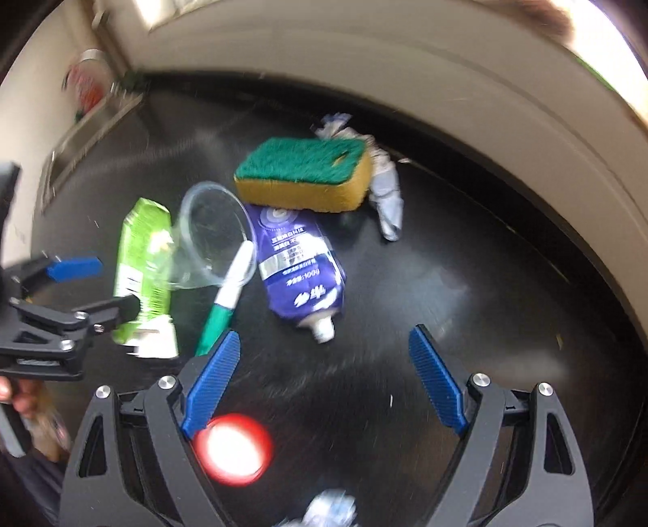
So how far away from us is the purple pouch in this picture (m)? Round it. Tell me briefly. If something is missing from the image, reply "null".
Approximately 0.16 m.
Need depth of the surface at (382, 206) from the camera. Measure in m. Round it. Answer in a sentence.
Its depth is about 0.18 m.
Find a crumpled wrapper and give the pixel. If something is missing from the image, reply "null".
(385, 190)
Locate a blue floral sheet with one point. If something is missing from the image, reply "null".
null
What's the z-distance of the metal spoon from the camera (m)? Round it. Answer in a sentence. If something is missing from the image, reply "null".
null
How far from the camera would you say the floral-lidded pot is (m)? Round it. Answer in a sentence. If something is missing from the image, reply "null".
null
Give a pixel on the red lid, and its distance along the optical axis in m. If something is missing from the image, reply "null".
(233, 448), 0.13 m
